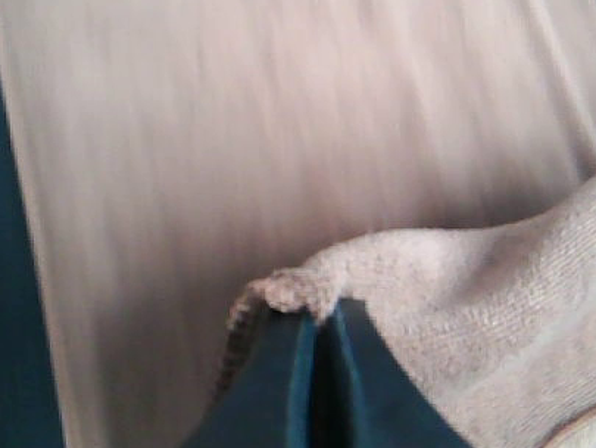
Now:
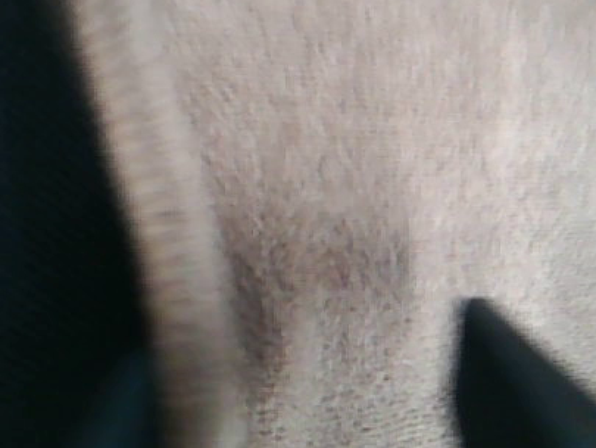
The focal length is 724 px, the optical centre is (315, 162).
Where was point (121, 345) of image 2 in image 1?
on the gripper
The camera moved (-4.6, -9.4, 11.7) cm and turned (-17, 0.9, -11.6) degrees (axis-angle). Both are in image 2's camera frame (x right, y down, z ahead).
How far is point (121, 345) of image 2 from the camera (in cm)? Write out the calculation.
In image 1: it moves with the camera, so can't triangulate
Estimated depth ≈ 9.9 cm
